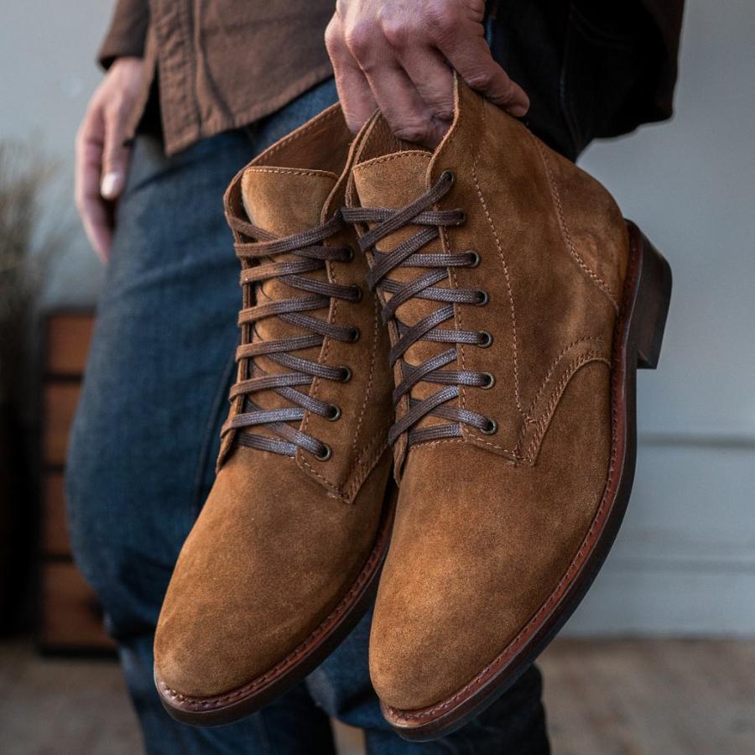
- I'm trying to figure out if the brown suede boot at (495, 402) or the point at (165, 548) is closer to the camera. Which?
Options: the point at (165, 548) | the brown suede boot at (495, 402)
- the brown suede boot at (495, 402)
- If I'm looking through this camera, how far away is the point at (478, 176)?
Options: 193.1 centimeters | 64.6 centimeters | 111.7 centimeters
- 64.6 centimeters
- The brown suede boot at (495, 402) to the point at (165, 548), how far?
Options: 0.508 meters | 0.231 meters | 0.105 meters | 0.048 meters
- 0.231 meters
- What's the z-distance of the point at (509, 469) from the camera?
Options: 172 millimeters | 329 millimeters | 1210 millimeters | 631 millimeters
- 631 millimeters
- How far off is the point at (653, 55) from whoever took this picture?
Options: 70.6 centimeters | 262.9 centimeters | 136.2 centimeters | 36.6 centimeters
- 70.6 centimeters
